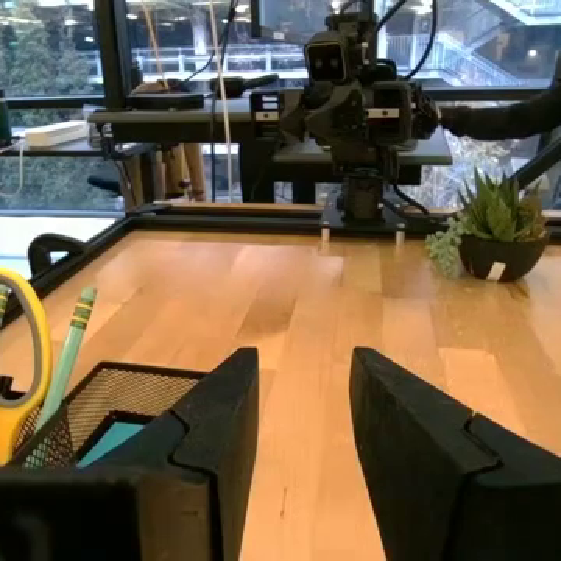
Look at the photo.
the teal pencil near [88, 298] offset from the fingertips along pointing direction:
13.1 cm
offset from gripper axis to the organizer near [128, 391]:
Left by 11.1 cm, then down by 15.1 cm
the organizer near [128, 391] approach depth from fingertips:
23.7 cm
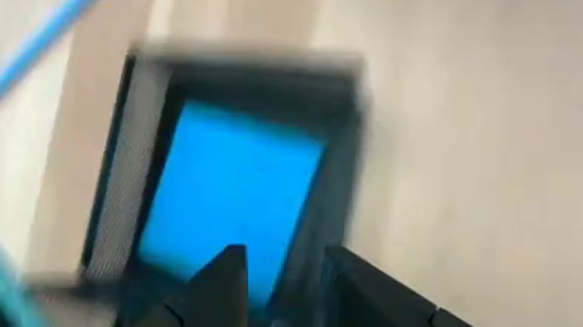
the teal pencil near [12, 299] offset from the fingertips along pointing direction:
3.8 cm
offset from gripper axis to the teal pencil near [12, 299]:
Left by 8.5 cm, then down by 3.3 cm
